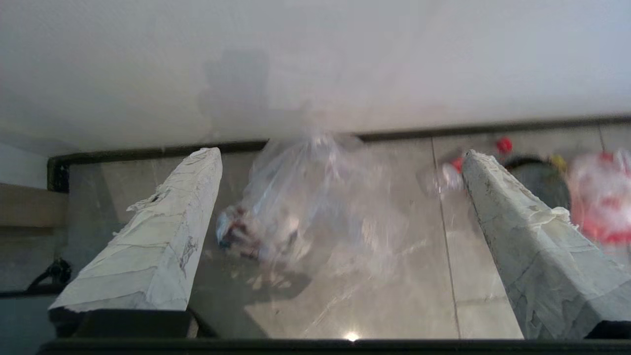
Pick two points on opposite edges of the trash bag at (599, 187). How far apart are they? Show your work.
Actual size ≈ 20.5 cm
Endpoints: (599, 154), (599, 242)
Apparent size = 242 - 154 = 88 px
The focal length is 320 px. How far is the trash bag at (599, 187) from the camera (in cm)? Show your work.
Distance from the camera = focal length · actual size / apparent size = 320 · 20.5 / 88 = 74.5 cm
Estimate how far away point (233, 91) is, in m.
0.447
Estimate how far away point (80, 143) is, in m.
0.599
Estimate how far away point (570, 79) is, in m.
0.507
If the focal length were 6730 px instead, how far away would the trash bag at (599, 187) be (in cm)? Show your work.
Distance from the camera = focal length · actual size / apparent size = 6730 · 20.5 / 88 = 1567.8 cm
